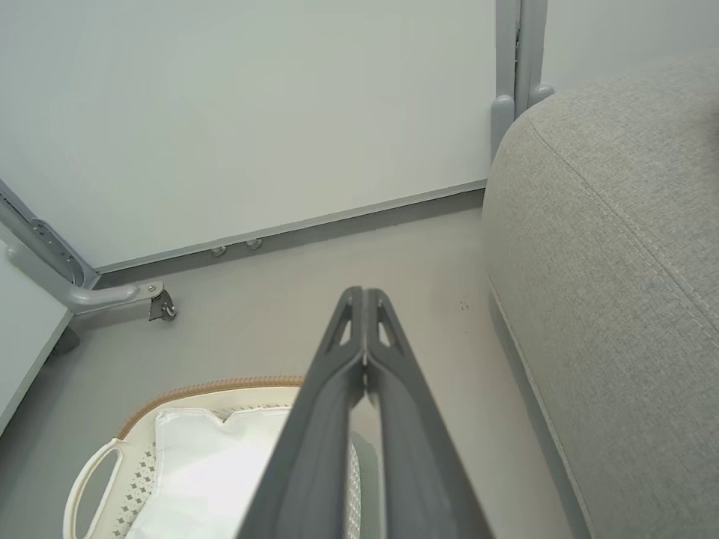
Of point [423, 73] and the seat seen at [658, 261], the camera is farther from point [423, 73].
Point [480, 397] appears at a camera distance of fifty-one centimetres.
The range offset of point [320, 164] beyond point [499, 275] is twenty-five centimetres.
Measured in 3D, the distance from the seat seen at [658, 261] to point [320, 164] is fifty-eight centimetres.
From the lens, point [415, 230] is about eighty centimetres away.
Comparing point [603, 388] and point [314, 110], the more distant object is point [314, 110].
